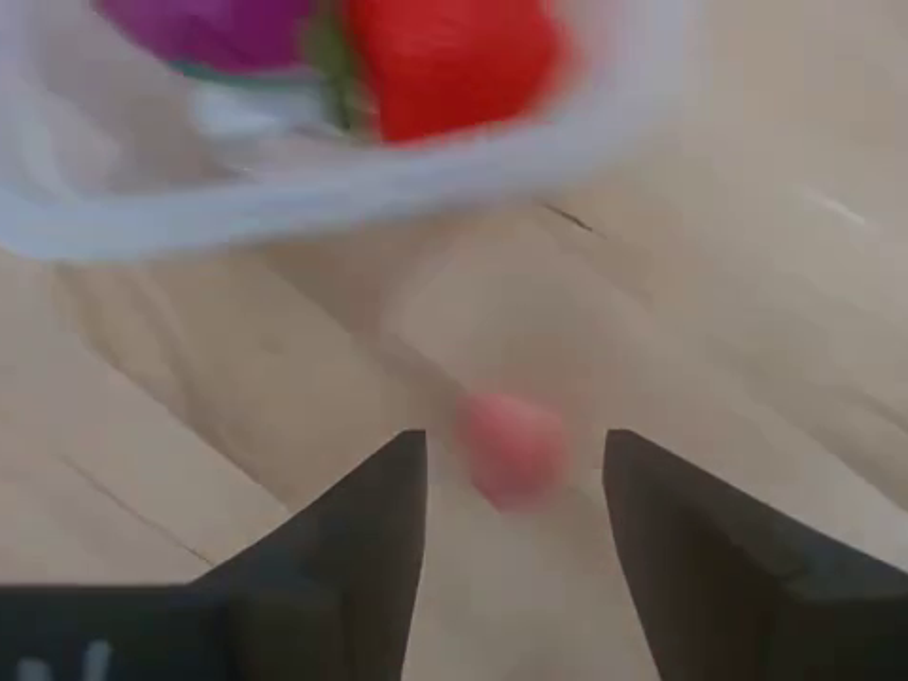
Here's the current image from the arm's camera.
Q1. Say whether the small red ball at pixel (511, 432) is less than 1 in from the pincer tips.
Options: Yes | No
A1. No

